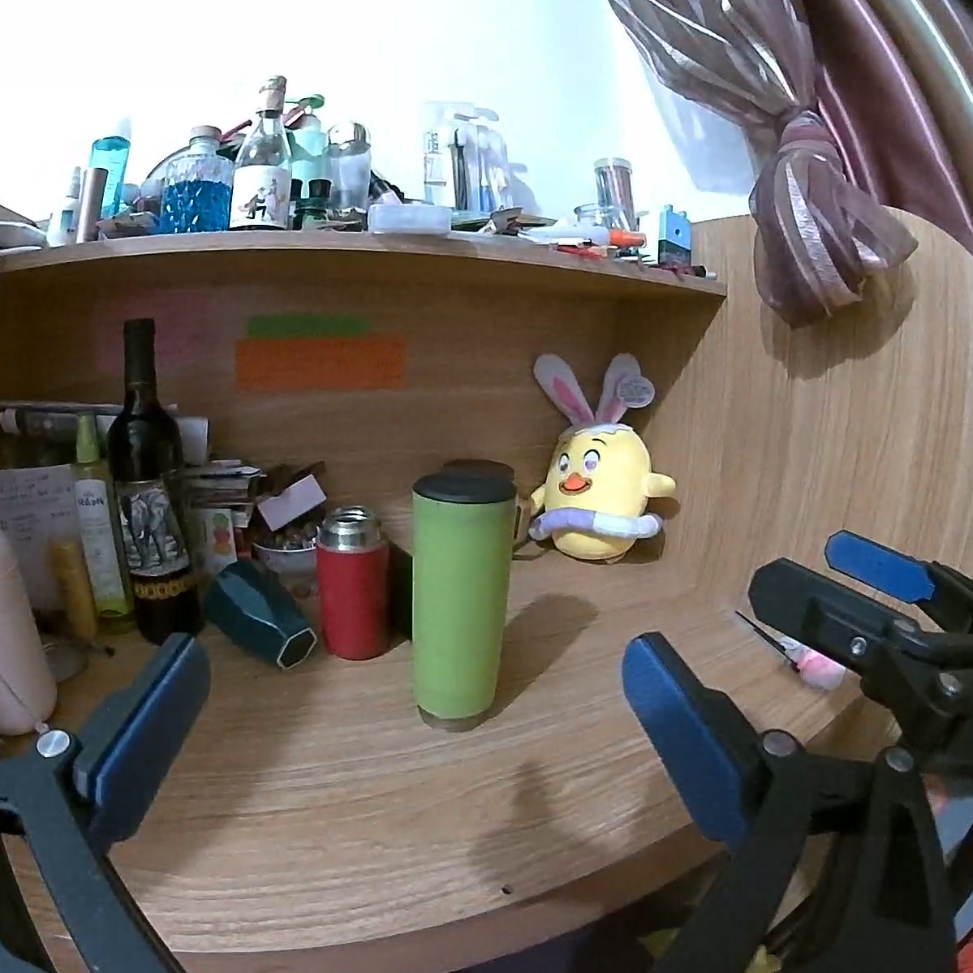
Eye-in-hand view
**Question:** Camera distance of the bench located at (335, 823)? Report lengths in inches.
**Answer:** 9.9 inches

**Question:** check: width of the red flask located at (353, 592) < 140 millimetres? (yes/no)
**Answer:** yes

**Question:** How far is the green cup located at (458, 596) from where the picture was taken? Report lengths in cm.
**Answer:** 30.1 centimetres

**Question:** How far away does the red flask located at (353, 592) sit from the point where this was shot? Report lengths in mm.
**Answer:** 399 millimetres

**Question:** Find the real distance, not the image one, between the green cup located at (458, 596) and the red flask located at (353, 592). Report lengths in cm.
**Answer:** 12.6 centimetres

